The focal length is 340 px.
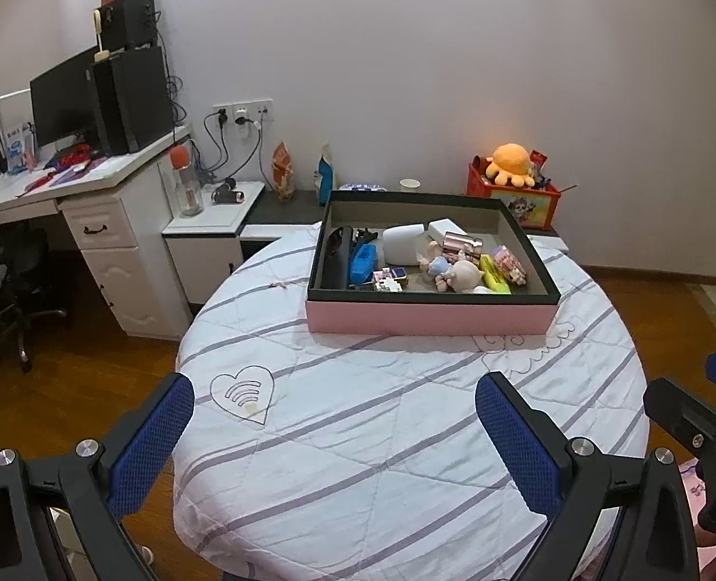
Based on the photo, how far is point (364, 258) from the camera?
422 millimetres

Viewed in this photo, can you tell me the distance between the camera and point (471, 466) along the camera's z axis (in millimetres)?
253

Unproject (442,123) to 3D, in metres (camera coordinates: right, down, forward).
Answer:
(0.335, -0.633, 1.164)

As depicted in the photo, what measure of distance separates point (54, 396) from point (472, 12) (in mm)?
2241

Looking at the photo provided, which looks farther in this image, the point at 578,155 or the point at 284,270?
the point at 578,155

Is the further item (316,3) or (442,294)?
(316,3)

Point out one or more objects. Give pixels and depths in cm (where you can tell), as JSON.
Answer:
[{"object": "blue case", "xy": [362, 263], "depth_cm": 40.8}, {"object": "black office chair", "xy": [15, 295]}, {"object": "striped quilted cloth", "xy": [395, 438], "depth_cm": 27.6}, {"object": "orange plush", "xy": [509, 161], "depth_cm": 105.9}, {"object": "yellow highlighter", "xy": [495, 275], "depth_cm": 42.0}, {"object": "rose-gold tin", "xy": [463, 245], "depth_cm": 41.3}]

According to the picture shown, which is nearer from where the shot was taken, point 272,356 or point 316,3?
point 272,356

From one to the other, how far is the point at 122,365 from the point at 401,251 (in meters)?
1.292

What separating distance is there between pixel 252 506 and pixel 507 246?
18.63 inches

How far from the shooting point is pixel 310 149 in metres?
1.255

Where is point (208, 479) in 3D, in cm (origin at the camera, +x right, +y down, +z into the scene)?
(-12.4, 16.3, 23.7)

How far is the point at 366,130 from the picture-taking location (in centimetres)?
120.0

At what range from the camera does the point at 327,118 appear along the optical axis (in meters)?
1.171

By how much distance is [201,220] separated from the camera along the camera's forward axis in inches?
43.52

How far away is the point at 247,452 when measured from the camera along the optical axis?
25.9cm

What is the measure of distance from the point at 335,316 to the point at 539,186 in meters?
1.123

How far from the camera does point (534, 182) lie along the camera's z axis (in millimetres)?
1110
